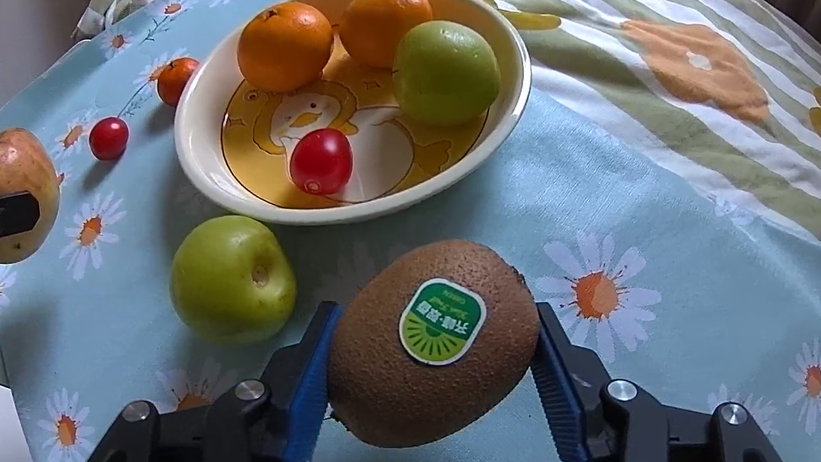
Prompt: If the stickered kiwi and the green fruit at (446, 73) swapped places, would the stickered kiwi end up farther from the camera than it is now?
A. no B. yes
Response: B

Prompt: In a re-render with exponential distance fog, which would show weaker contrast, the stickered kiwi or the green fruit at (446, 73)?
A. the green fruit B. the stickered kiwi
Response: A

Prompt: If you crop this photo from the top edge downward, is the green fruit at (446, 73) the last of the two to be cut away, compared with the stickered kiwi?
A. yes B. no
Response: B

